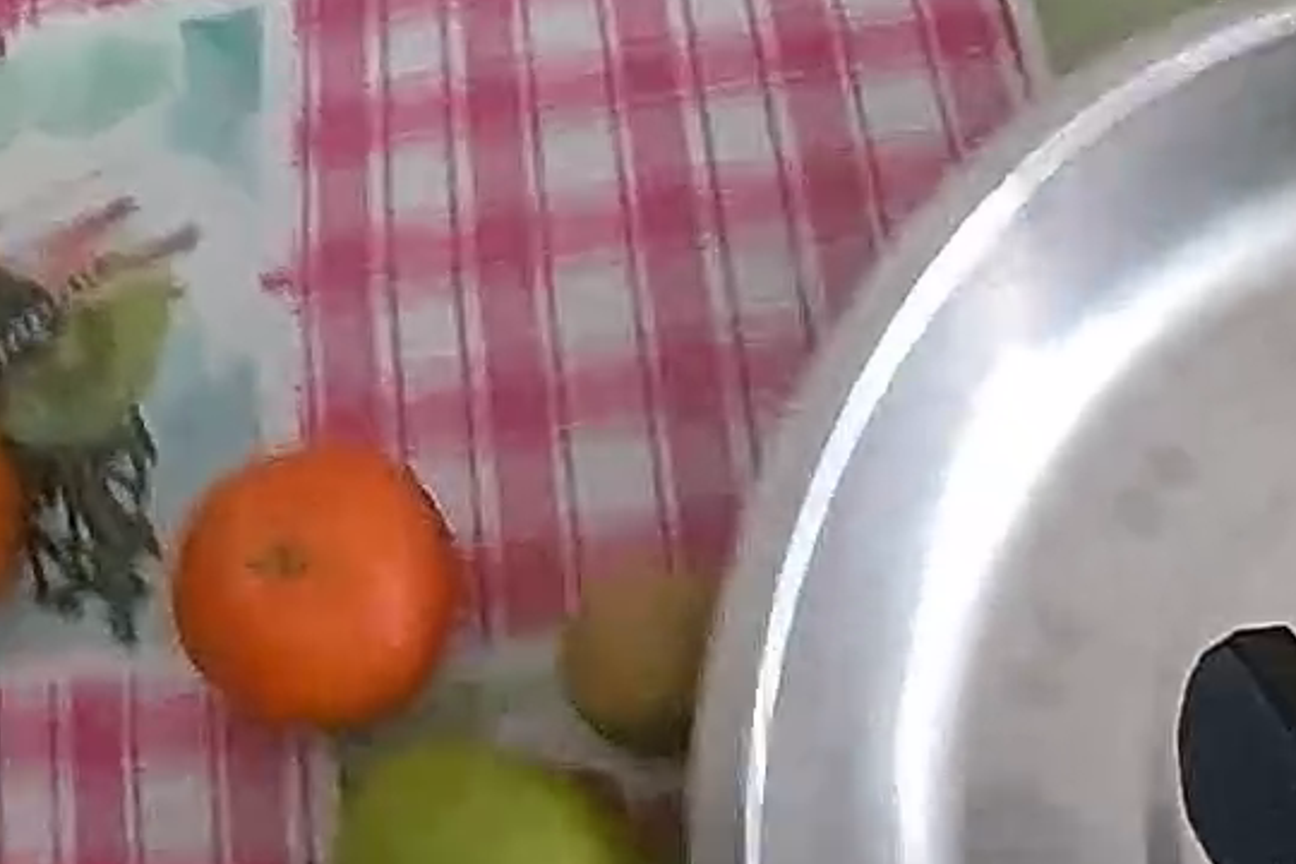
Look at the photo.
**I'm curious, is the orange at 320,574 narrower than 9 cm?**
yes

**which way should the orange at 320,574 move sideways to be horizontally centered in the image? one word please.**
right

